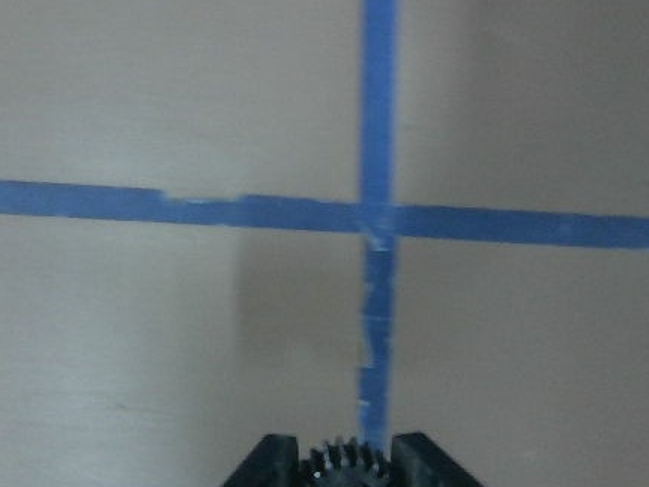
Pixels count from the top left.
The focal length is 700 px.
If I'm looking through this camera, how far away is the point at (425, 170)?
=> 20.7 cm
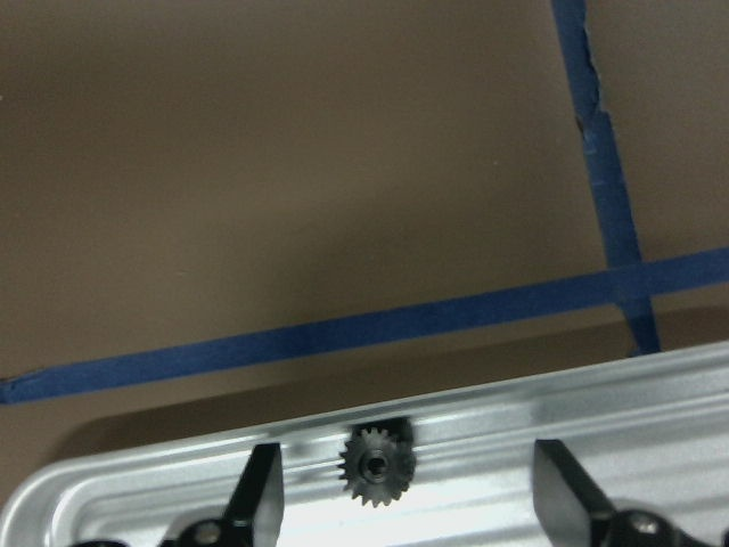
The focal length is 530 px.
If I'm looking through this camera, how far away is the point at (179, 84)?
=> 17.8 cm
